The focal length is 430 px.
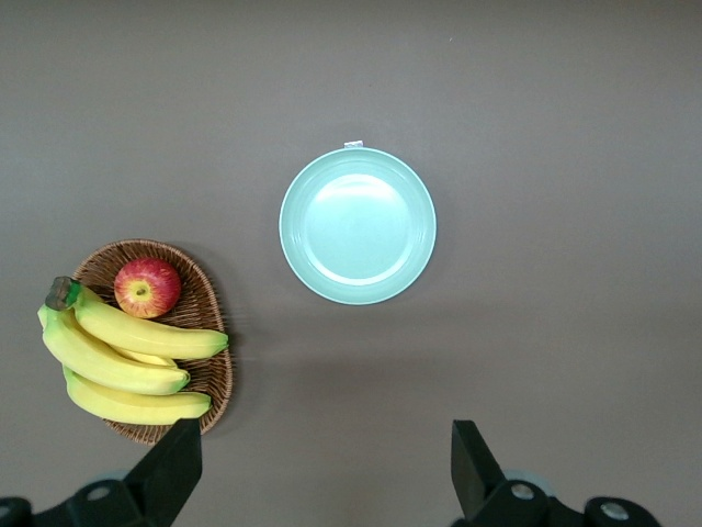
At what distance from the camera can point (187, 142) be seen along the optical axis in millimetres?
549

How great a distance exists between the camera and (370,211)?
21.54 inches

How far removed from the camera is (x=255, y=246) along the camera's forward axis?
56.3 centimetres

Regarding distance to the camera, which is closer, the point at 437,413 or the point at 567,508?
the point at 567,508

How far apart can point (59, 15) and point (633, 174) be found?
2.482 ft

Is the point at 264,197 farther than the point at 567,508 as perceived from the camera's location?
Yes

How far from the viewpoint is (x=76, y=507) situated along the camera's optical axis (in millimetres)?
98

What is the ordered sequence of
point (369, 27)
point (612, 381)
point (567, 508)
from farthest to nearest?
1. point (612, 381)
2. point (369, 27)
3. point (567, 508)

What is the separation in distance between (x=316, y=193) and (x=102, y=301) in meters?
0.29

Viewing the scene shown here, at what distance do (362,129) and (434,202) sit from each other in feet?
0.43

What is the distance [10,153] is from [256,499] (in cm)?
57.7

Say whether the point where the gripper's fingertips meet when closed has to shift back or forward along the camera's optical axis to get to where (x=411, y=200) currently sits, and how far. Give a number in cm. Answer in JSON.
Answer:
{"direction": "forward", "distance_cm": 37.5}

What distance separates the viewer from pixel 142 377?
512 millimetres

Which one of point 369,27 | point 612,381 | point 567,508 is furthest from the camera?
point 612,381

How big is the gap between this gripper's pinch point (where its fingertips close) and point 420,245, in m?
0.40

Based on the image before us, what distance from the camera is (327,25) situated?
528 millimetres

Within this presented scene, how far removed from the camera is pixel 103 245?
568mm

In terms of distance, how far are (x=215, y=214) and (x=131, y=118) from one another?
0.17 metres

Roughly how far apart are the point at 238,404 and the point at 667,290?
23.41 inches

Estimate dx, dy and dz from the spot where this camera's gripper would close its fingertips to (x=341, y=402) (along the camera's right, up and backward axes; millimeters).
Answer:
(-7, -122, -419)

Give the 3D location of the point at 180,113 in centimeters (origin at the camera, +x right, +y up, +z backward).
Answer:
(-22.5, 19.9, -54.5)

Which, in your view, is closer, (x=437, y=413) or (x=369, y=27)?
(x=369, y=27)

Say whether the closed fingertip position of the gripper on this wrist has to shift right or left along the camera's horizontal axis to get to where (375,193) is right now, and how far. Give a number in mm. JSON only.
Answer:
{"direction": "right", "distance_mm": 37}

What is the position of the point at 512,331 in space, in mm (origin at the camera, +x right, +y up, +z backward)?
(211, -84, -565)

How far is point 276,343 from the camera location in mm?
576

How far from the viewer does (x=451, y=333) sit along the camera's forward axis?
1.862 ft

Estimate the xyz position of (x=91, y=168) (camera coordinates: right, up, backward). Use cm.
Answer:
(-34.7, 13.2, -55.7)
